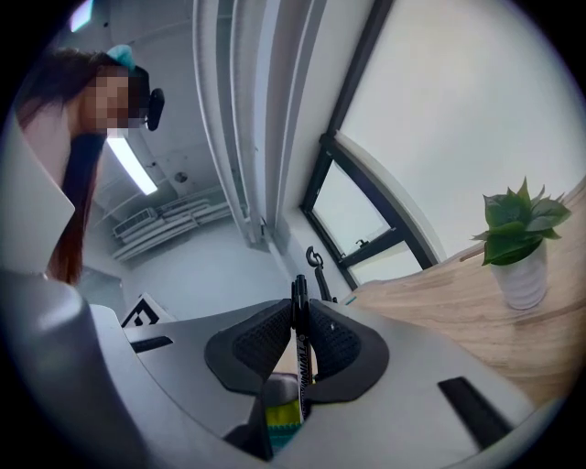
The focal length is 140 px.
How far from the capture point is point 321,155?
1.087 meters

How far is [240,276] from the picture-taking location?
84.89 inches

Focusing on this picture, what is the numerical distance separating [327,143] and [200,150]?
1972mm

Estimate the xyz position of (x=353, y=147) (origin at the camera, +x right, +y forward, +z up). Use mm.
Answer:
(379, 852, 601)

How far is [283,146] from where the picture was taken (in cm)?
103.0

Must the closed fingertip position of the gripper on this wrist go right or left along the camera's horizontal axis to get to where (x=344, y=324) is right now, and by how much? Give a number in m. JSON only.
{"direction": "right", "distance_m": 0.032}

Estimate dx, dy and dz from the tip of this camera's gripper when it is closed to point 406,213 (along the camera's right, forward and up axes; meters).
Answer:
(0.647, 0.598, 0.167)

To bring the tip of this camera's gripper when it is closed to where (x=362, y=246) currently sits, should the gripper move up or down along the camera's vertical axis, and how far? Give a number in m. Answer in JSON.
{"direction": "down", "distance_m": 0.072}

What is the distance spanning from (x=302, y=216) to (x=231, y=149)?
1669 millimetres

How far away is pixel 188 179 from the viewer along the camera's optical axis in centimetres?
193.3

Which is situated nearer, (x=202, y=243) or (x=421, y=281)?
(x=421, y=281)

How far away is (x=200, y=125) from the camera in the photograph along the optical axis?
1.372m

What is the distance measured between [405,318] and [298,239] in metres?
1.328

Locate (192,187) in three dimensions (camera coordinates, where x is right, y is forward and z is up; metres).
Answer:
(-1.979, 2.100, 0.839)

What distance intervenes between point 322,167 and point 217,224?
7.628 ft

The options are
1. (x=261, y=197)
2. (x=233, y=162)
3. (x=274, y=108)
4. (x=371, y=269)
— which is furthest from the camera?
(x=233, y=162)

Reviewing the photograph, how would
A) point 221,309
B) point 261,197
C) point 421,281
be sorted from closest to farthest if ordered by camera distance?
1. point 421,281
2. point 261,197
3. point 221,309

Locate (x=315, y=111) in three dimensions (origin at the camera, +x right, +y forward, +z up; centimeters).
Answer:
(9.9, 72.9, 79.6)

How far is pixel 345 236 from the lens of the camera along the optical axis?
1338 millimetres

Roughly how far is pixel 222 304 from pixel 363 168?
99.64 inches

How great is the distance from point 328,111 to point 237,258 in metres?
2.382

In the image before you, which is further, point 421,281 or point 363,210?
point 363,210

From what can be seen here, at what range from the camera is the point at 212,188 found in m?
2.339

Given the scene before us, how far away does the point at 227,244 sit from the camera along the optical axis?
2372 millimetres

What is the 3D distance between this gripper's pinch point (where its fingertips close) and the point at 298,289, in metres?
0.014

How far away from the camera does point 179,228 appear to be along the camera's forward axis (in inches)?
80.83
